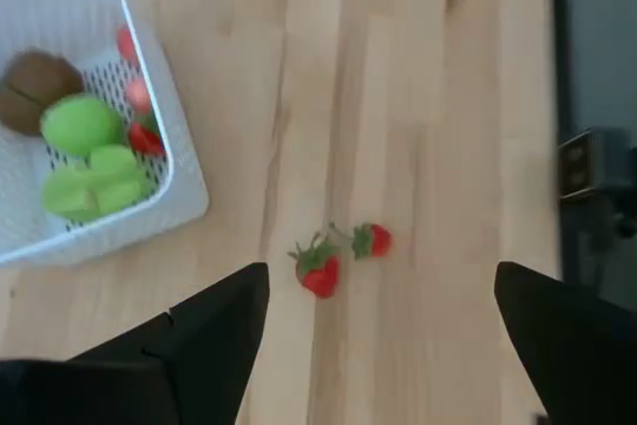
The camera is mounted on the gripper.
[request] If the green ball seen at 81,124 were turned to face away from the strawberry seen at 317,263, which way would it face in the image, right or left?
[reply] Left.
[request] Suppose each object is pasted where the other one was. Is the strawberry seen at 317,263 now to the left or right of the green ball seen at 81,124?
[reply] Left.
